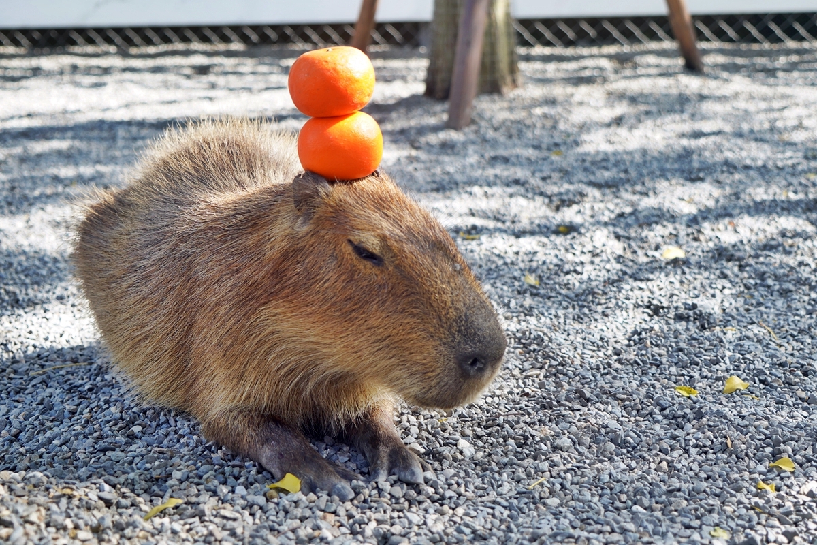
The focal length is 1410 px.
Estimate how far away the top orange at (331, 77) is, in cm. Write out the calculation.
Edges: (288, 80), (375, 80)
Actual span ≈ 6.9 cm
Span in pixels = 375 - 288 = 87 px
Distance = focal length * actual span / span in pixels = 1410 * 6.9 / 87 = 111.8 cm
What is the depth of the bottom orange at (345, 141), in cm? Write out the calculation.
Edges: (297, 145), (383, 145)
Actual span ≈ 6.8 cm
Span in pixels = 383 - 297 = 86 px
Distance = focal length * actual span / span in pixels = 1410 * 6.8 / 86 = 111.5 cm
